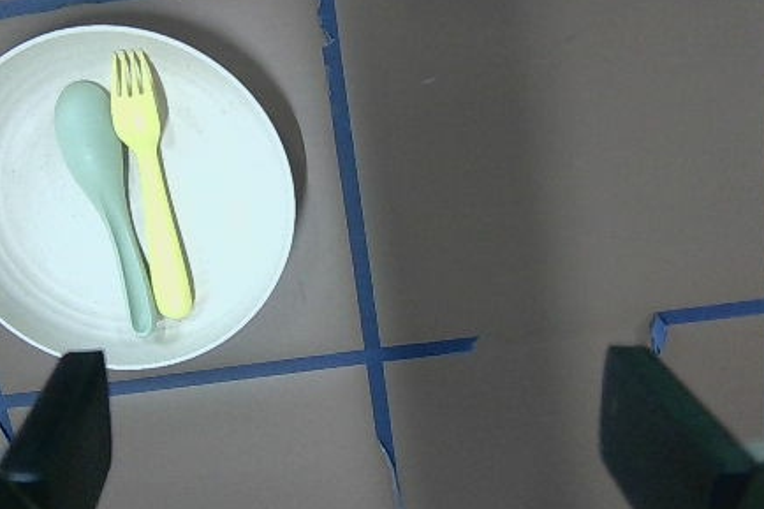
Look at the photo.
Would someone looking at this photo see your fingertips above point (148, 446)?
Yes.
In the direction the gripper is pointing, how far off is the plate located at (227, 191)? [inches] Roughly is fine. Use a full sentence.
Measured along the approach axis, the fingertips are short of the plate located at (227, 191) by 12 inches.
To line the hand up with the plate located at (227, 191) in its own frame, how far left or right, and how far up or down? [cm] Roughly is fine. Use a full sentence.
It's 6 centimetres left and 4 centimetres down in the gripper's frame.
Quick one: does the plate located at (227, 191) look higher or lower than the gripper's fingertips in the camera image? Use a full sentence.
The plate located at (227, 191) is higher in the camera image.
